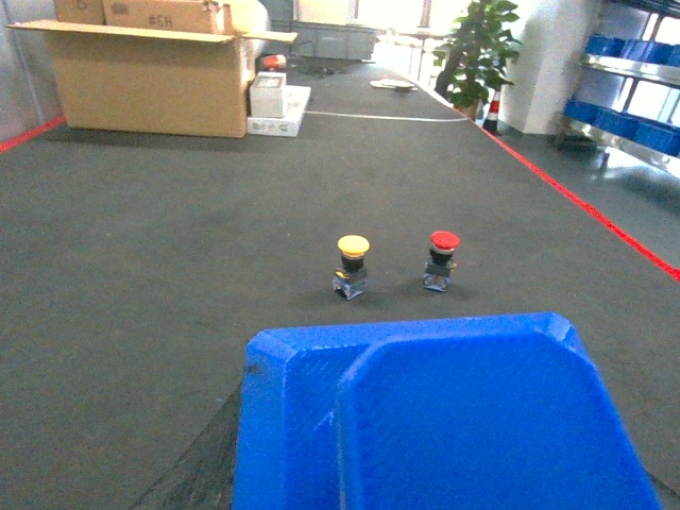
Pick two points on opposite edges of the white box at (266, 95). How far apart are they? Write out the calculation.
Actual size ≈ 9.7 cm
Edge pixels: (250, 95), (286, 95)
Apparent size = 286 - 250 = 36 px
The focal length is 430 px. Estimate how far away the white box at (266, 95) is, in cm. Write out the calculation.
Depth = focal length × actual size / apparent size = 430 × 9.7 / 36 = 115.9 cm
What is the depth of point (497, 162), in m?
1.167
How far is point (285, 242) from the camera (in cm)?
69.8
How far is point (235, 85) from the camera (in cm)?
108.8
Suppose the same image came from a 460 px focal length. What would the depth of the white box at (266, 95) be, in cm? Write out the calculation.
Depth = focal length × actual size / apparent size = 460 × 9.7 / 36 = 123.9 cm
